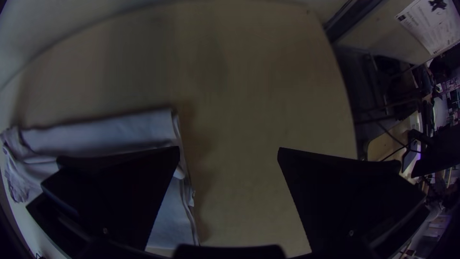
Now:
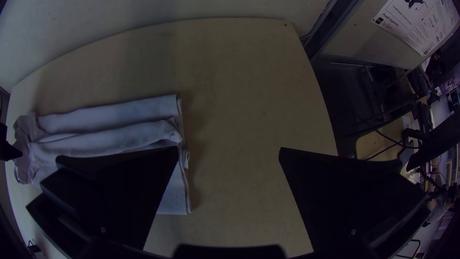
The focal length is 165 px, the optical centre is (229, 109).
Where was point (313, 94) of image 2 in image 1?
[340, 102]
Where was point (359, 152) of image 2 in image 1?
[369, 155]
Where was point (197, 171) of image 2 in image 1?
[205, 206]
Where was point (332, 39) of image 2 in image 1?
[352, 31]
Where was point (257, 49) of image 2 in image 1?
[277, 41]
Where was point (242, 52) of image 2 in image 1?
[259, 46]
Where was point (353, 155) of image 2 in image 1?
[363, 157]
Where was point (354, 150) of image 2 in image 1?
[365, 153]
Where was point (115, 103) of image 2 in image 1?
[96, 119]
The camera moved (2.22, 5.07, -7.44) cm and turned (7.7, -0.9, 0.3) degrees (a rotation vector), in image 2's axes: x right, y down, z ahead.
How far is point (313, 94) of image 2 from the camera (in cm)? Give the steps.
Same point in image 1: (340, 102)
Lens distortion: too large to triangulate
Estimated depth ≈ 30.7 cm
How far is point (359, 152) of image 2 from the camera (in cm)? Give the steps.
Same point in image 1: (369, 155)
Lens distortion: too large to triangulate
Estimated depth ≈ 40.1 cm
